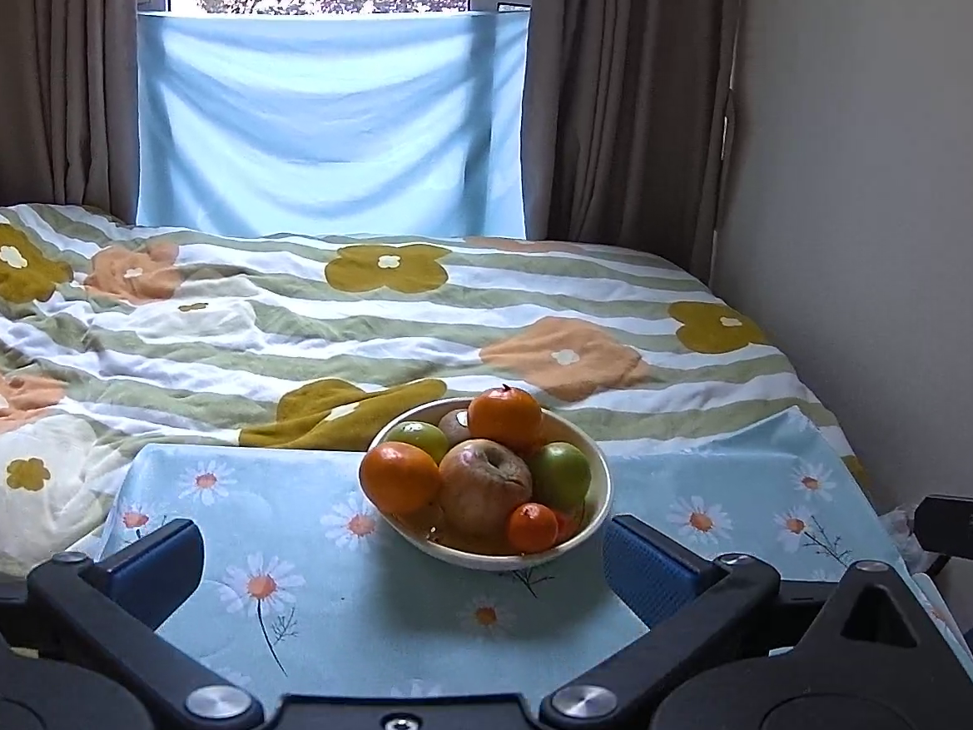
If a push sent the green apple at (561,473) sliding toward the large orange at (399,476), which direction would it head from the camera's viewpoint, left or right? -> Left
Suppose something hits the green apple at (561,473) on the side opposite the large orange at (399,476). Does the green apple at (561,473) move left or right in the image? -> Left
